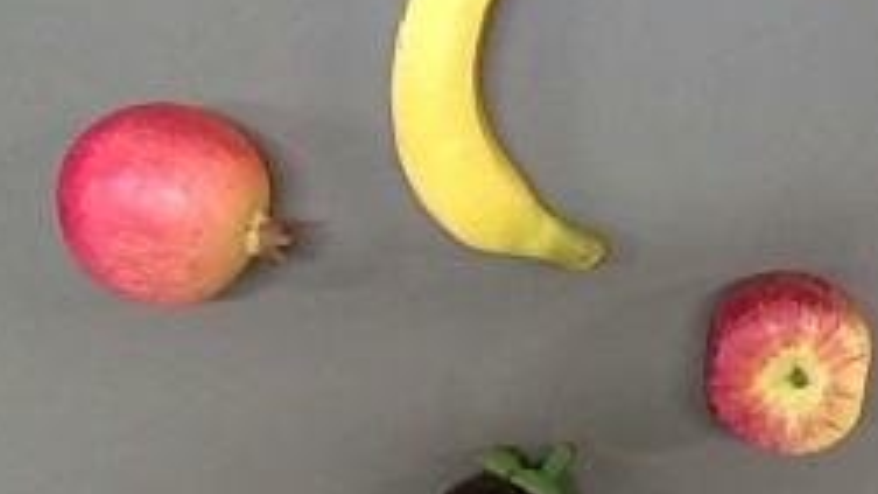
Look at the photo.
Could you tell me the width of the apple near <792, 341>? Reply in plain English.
Edge to edge, the apple near <792, 341> spans 6.0 cm.
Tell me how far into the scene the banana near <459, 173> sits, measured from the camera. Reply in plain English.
The banana near <459, 173> appears at a camera distance of 52.2 cm.
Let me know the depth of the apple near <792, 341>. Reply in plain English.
The distance from the camera to the apple near <792, 341> is 51.1 cm.
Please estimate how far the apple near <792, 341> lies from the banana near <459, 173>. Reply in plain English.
The distance separating the apple near <792, 341> and the banana near <459, 173> is roughly 14.2 cm.
